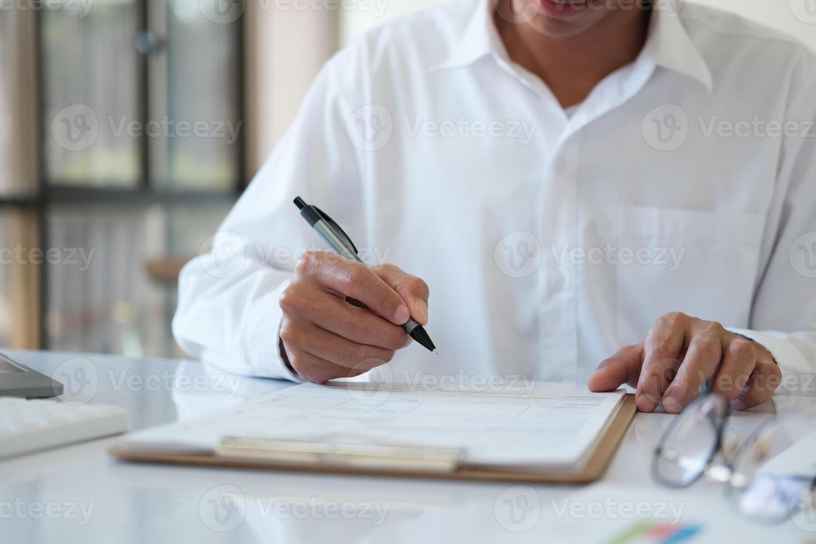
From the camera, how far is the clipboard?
Roughly 22 inches
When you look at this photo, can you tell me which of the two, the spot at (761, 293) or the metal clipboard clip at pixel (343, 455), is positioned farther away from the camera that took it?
The spot at (761, 293)
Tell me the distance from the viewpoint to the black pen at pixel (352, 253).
Roughly 32 inches
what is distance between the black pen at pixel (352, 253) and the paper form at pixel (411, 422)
Roughly 8 inches
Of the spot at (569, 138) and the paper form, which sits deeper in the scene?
The spot at (569, 138)
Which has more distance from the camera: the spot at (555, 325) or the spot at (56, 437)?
The spot at (555, 325)
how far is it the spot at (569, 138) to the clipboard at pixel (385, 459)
Roughly 19 inches
